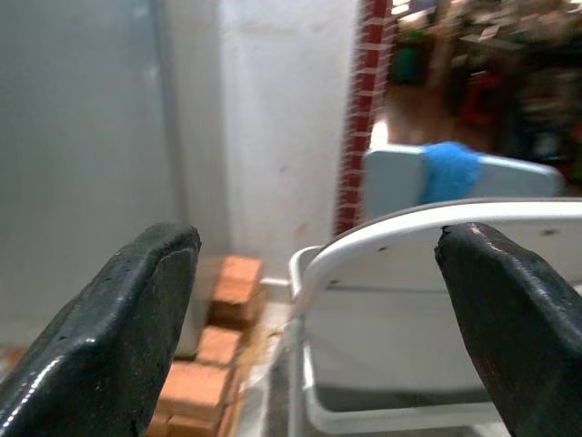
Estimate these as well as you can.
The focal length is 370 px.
For the spot at (94, 289) versus the spot at (225, 75), closer to the camera is the spot at (94, 289).
